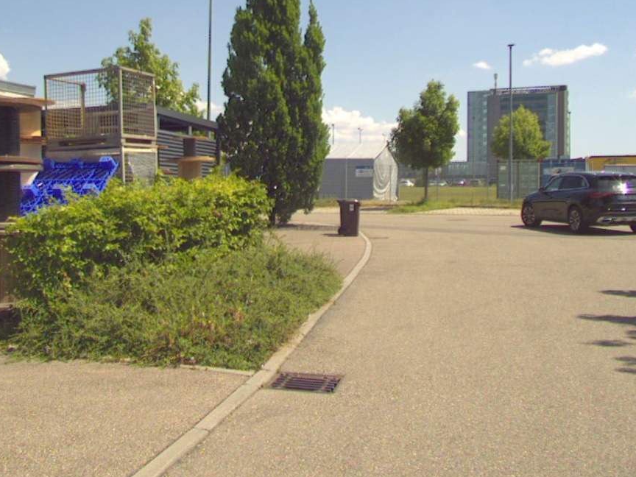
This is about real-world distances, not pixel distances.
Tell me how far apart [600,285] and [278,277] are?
436cm

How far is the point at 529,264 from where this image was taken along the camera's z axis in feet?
40.8

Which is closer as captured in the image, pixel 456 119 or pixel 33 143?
pixel 33 143

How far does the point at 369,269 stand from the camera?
12039 mm

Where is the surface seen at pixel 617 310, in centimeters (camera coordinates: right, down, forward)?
(309, 71, 819)

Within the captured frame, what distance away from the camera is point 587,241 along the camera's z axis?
1647cm

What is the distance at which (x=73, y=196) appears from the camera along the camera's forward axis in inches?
289

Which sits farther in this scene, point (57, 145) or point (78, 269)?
point (57, 145)

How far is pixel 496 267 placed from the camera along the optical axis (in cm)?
1215

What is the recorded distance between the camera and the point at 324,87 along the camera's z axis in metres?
23.2

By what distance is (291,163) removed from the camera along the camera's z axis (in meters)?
22.2

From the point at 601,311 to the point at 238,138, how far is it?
15.3m

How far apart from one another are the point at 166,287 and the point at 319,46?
16.6m

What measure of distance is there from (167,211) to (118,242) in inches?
47.9

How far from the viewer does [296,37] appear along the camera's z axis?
2196 centimetres

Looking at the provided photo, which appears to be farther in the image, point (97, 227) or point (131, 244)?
point (131, 244)

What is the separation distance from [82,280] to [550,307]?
16.3 feet

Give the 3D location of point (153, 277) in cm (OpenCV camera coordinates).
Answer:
(-163, 37, 717)

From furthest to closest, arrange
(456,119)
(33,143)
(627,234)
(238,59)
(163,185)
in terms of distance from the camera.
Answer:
(456,119), (238,59), (627,234), (33,143), (163,185)

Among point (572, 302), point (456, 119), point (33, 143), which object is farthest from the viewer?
point (456, 119)

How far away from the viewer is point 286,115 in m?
21.6

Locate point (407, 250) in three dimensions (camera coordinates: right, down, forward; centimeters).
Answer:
(174, 22, 1495)

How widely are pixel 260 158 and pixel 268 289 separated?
14591 millimetres
